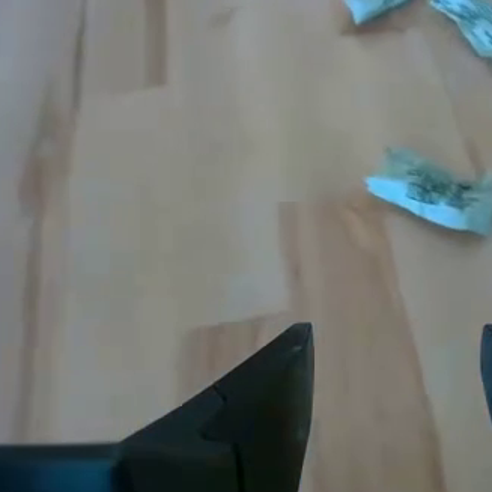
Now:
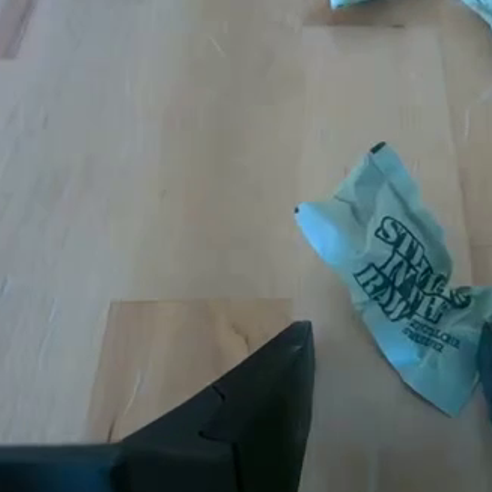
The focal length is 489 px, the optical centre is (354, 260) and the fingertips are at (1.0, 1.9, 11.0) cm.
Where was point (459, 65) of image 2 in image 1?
[441, 48]
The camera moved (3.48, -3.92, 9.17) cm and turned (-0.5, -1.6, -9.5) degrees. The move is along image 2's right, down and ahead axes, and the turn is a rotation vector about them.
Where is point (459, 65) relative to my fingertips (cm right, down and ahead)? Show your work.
Same point in image 1: (441, 48)
Lens distortion: small
Corrected for the turn = (441, 48) rotated by (0.5, 1.6, 9.5) degrees = (490, 60)
Parallax in x = 490 − 459 = 31 px
Pixels from centre = 490 − 354 = 136 px
Depth = (focal length × move right − pixels from centre × move ahead) ÷ parallax = (489 × 3.48 − 136 × 9.17) ÷ 31 = (1701.72 − 1247.12) ÷ 31 = 454.6 ÷ 31 = 14.7 cm
Right of the camera = (x − centre x) × depth ÷ focal length = (459 − 354) × 14.7 ÷ 489 = 3.2 cm
Down from the camera = (y − centre y) × depth ÷ focal length = (65 − 260) × 14.7 ÷ 489 = -5.9 cm
Offset = (right, down, depth) − fingertips = (3.2, -5.9, 14.7) − (1.0, 1.9, 11.0) = (2.2, -7.8, 3.7) cm
If I closed now, would that point be between the fingertips? no
